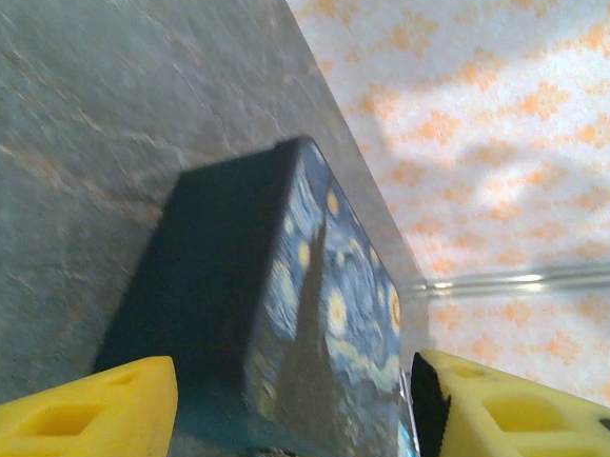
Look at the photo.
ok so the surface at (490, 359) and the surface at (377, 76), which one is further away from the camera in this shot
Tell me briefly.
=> The surface at (490, 359), it's more distant.
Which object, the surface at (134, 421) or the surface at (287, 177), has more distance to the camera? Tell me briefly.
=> The surface at (287, 177), by depth.
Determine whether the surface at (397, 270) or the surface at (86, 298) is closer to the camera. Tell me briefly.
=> That's the surface at (86, 298).
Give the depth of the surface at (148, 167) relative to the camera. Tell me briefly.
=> About 20.3 cm.
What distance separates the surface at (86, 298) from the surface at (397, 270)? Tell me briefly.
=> Close to 52.5 cm.
